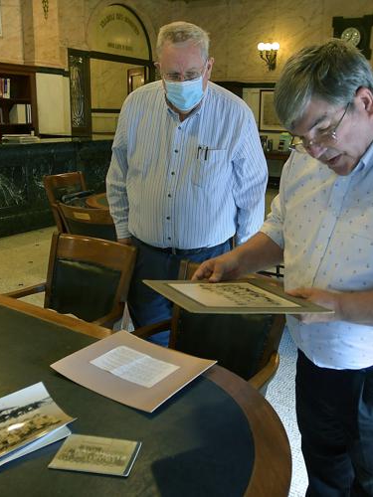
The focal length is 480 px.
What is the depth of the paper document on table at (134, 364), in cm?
125.8
